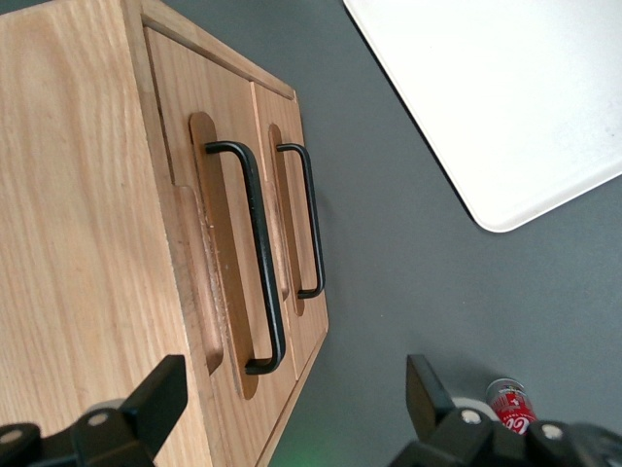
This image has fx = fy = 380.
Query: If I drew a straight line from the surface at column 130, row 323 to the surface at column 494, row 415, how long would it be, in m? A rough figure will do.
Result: ~0.47 meters
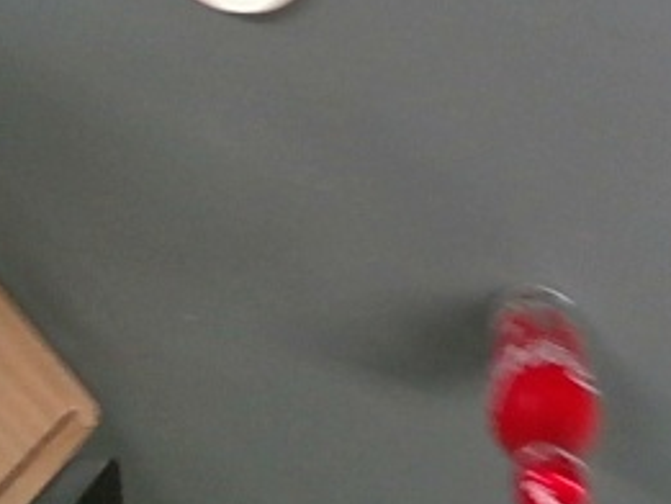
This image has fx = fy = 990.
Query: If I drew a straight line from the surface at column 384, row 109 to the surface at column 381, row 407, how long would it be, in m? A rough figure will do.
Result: ~0.18 meters
